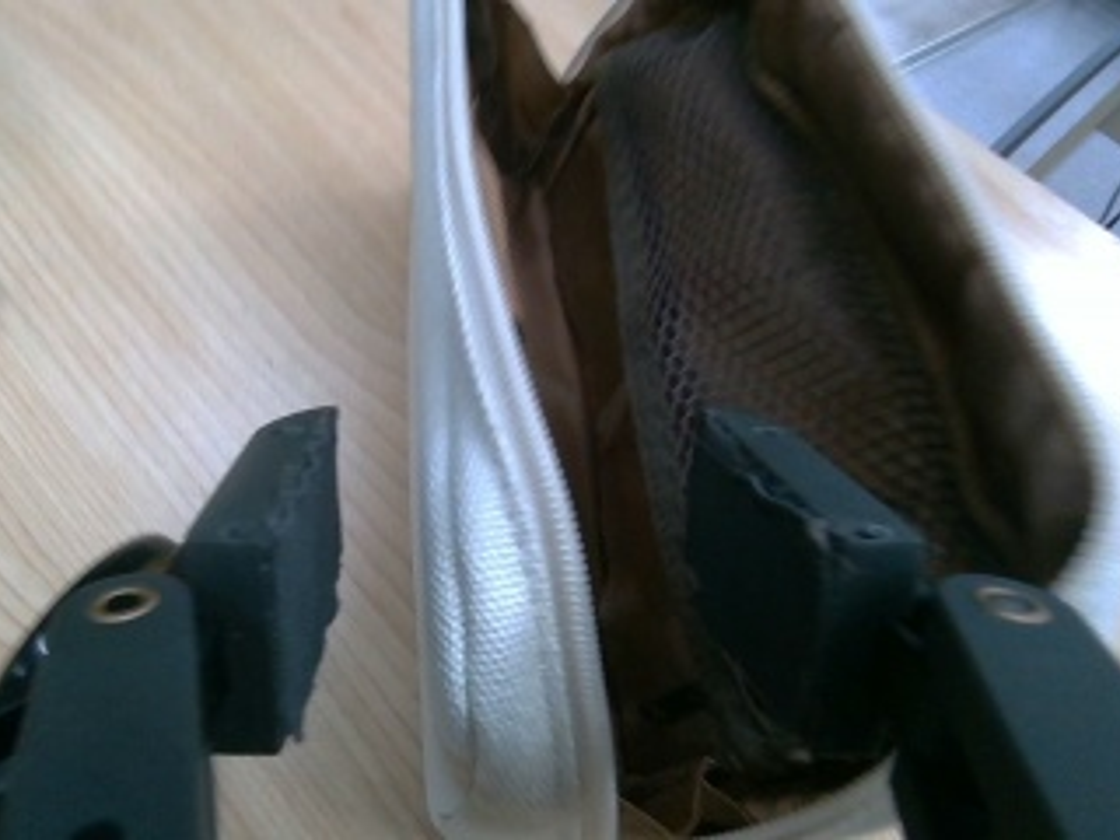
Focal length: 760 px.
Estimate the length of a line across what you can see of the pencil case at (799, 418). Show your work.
Physical span ≈ 8.8 cm
Edges: (414, 418), (1097, 418)
Span in the image = 1097 − 414 = 683 px
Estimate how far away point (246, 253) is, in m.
0.231
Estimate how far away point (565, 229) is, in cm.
23.3
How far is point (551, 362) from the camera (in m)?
0.223
